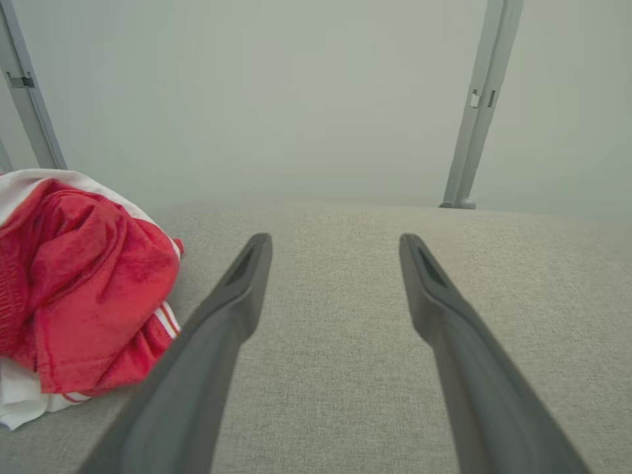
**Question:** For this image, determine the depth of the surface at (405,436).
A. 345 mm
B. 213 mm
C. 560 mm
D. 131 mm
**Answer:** B

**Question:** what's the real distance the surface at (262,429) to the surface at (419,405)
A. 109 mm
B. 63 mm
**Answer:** A

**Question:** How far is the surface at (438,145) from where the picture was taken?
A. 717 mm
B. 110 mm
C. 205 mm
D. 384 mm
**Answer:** A

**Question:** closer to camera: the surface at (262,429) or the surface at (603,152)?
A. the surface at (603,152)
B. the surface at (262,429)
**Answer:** B

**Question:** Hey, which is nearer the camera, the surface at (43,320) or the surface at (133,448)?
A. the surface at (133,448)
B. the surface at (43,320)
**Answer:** A

